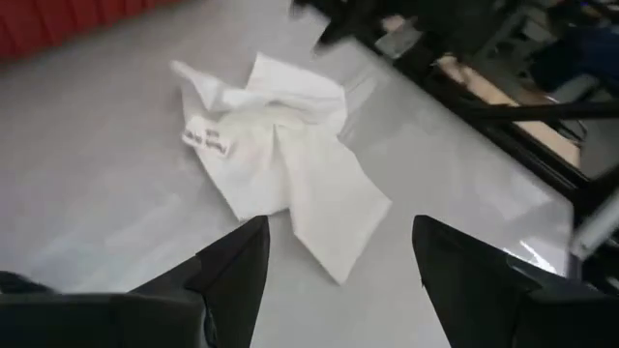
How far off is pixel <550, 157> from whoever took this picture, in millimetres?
545 millimeters
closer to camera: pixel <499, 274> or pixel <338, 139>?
pixel <499, 274>
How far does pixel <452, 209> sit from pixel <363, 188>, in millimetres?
138 millimeters
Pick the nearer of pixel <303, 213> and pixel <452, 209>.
pixel <303, 213>
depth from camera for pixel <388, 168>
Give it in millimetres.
445 millimeters
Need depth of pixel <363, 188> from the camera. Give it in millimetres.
411 millimeters
